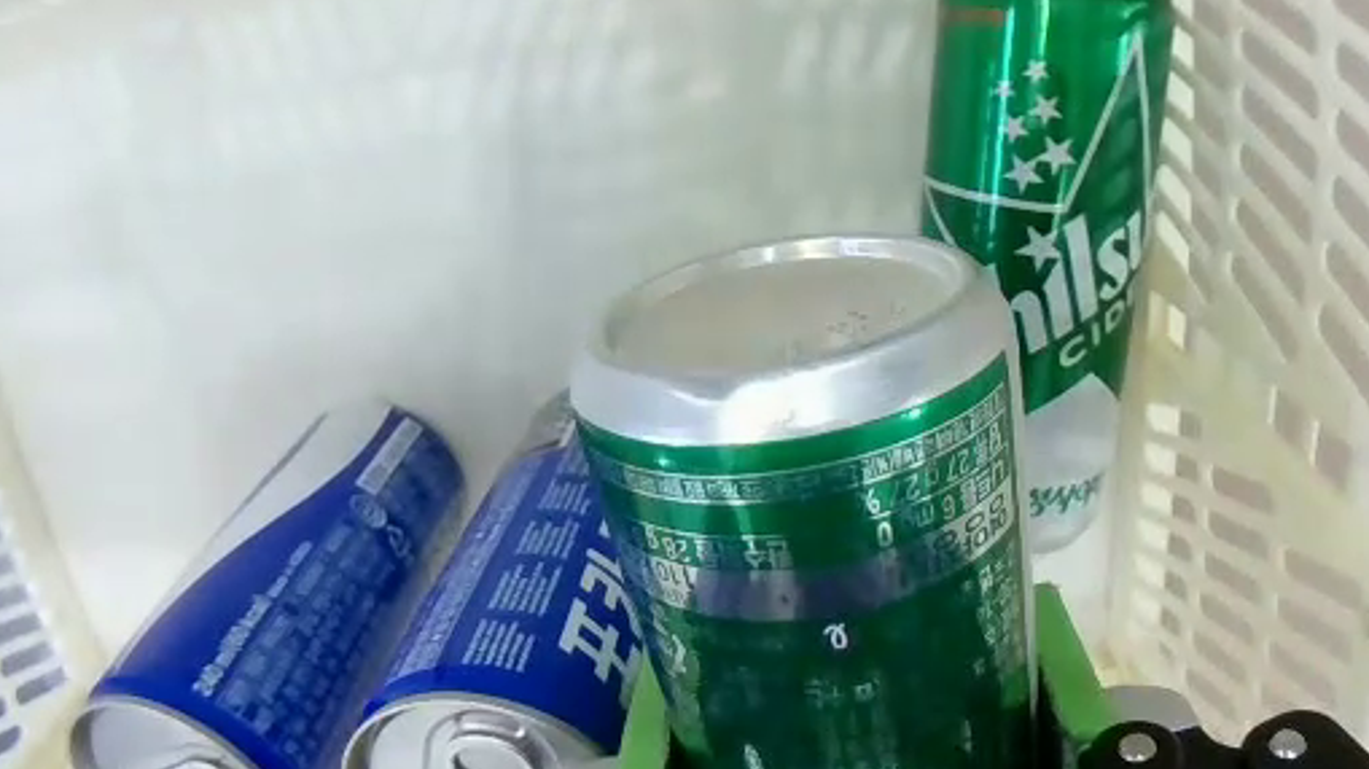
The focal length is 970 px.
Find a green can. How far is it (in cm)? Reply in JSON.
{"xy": [832, 603], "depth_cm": 9.8}
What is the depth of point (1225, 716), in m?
0.204
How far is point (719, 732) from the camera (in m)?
0.109
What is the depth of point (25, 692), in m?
0.243
